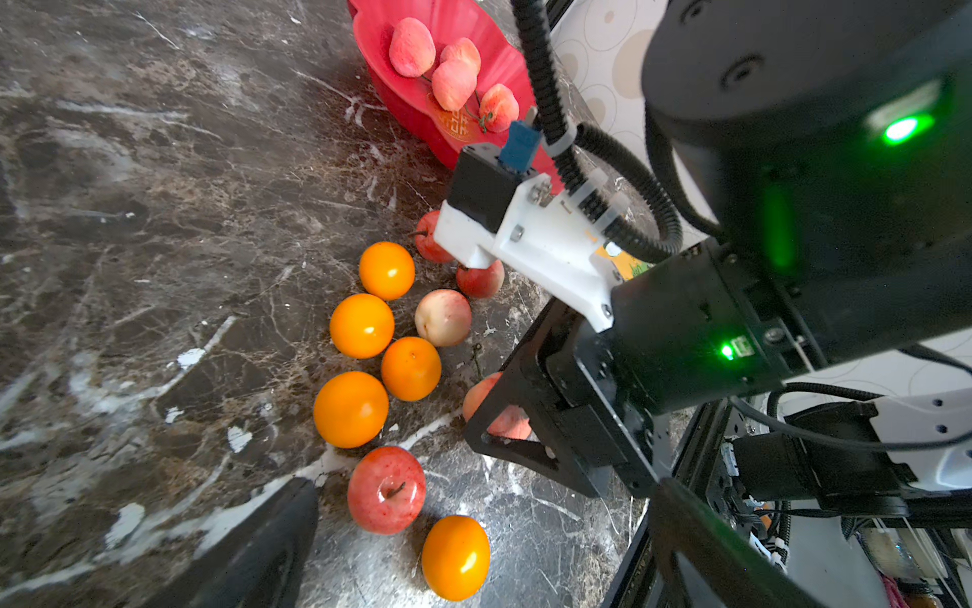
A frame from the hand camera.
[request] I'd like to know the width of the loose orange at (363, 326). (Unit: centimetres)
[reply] 3.3 centimeters
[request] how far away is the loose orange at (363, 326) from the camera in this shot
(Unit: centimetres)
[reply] 17.5 centimeters
